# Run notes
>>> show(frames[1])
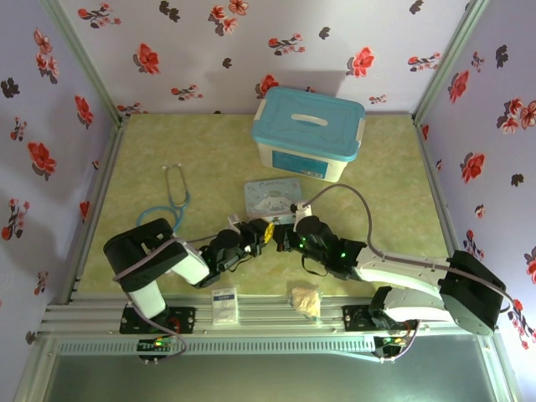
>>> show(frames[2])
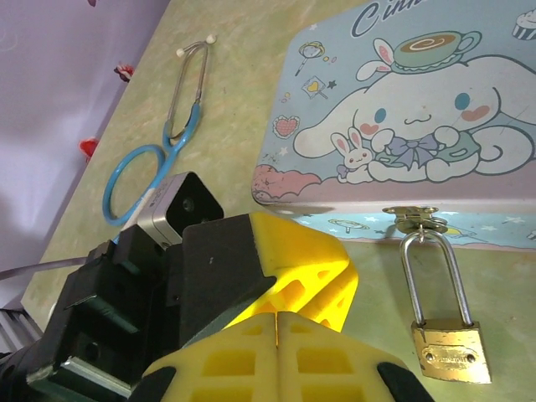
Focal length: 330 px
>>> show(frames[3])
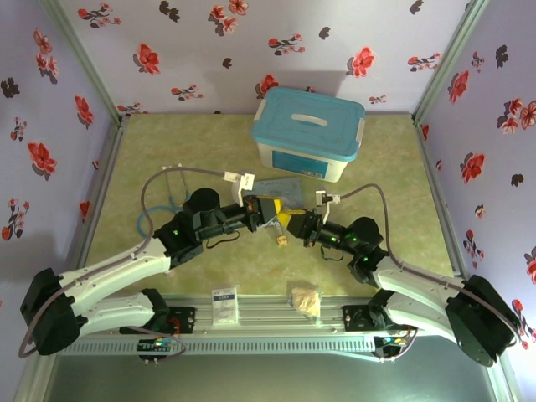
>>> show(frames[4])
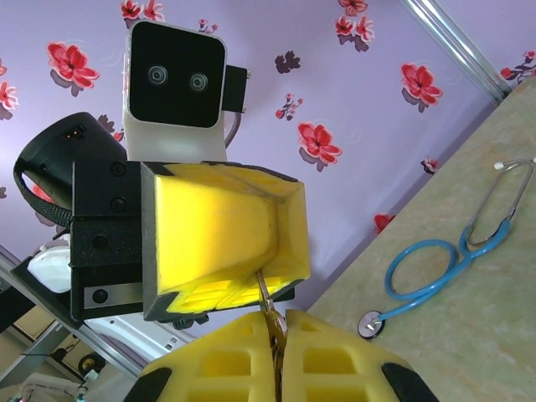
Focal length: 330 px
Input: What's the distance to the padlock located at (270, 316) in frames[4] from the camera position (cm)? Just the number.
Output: 8.6
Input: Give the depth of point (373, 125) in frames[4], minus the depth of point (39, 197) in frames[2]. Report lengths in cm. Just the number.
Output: 16.7
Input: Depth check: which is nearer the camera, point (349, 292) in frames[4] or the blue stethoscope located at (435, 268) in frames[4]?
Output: blue stethoscope located at (435, 268) in frames[4]
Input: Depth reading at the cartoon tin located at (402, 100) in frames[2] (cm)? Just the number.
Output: 15.3
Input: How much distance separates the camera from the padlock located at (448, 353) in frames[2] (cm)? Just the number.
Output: 15.2
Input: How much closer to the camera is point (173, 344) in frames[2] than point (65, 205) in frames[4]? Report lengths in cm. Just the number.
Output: 8.5
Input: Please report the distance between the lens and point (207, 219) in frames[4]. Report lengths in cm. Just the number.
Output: 8.4
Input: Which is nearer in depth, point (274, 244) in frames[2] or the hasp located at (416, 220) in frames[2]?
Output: point (274, 244) in frames[2]
